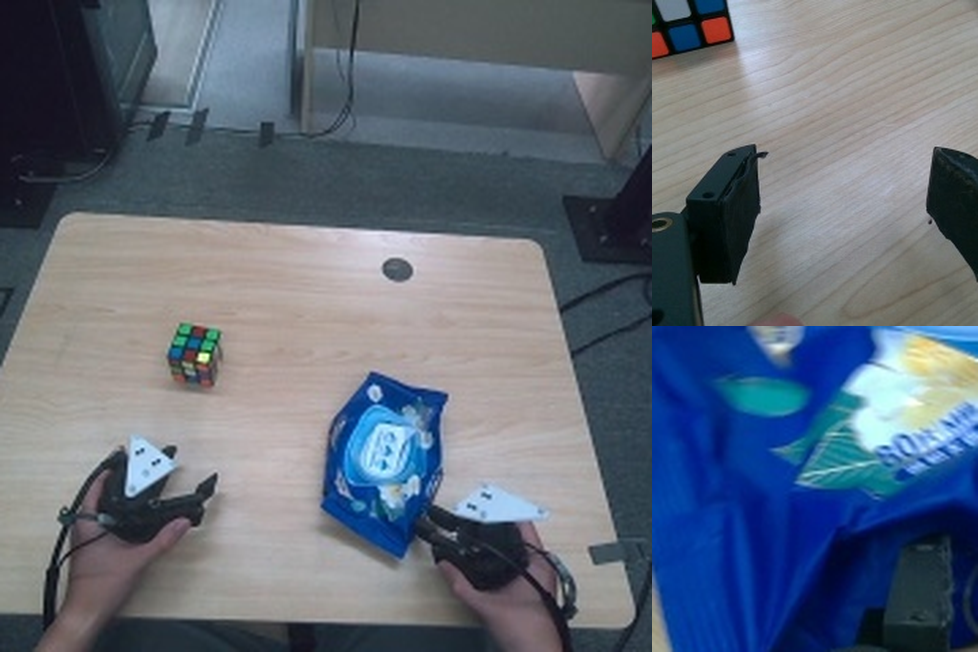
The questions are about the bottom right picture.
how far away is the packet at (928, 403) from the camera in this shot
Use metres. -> 0.134 m, roughly.
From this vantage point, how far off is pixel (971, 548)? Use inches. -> Pixel (971, 548) sits about 3.9 in away.
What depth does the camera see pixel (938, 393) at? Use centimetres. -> 13.6 cm, roughly.
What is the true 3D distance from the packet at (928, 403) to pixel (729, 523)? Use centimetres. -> Close to 5.4 cm.
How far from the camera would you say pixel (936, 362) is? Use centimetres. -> 14.5 cm.
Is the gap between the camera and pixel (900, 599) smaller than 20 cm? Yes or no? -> Yes.
